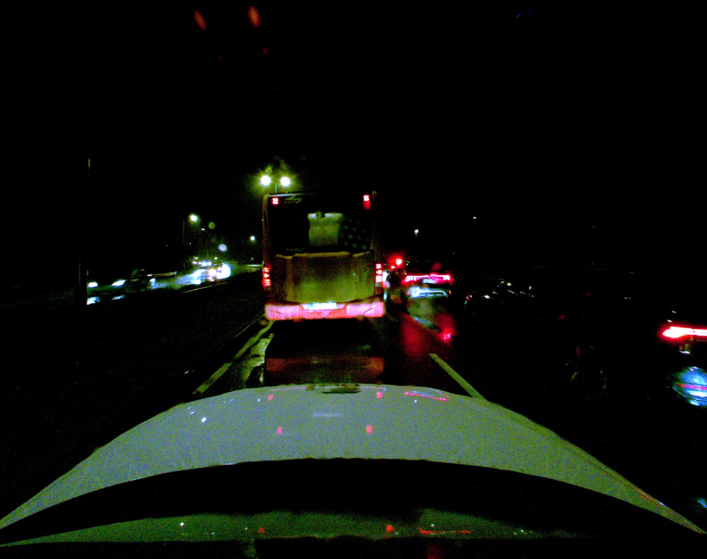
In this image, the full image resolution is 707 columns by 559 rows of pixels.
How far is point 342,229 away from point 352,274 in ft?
3.11

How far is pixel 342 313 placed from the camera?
6686mm

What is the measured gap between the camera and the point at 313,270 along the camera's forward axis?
6.60 metres

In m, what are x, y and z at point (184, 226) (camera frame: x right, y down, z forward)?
(-28.33, -8.74, 52.17)

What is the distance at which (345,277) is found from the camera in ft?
21.8

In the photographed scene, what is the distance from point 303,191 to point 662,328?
5.53 metres

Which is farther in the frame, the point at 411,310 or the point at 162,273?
the point at 162,273

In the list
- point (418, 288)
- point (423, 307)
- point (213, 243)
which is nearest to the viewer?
point (423, 307)

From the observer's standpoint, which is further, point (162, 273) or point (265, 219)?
point (162, 273)

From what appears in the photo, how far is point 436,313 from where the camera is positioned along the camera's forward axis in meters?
9.66

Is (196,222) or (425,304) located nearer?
(425,304)

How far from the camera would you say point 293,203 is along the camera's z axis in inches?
256

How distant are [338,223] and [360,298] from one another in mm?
1575

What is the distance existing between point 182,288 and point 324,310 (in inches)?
173

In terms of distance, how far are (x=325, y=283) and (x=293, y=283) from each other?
657mm

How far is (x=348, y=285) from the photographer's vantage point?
6.66 metres

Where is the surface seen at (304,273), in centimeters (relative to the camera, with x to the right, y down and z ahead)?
(-100, -12, 659)

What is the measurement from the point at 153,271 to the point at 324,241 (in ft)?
107

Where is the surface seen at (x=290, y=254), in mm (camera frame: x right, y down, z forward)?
(-1378, -523, 6983)

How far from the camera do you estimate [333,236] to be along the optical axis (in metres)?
6.61

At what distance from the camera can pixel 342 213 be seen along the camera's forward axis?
6.60 metres

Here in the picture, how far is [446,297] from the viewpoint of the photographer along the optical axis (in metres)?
11.5

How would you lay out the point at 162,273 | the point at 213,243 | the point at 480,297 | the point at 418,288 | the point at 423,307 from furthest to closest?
the point at 213,243 > the point at 162,273 > the point at 418,288 > the point at 423,307 > the point at 480,297
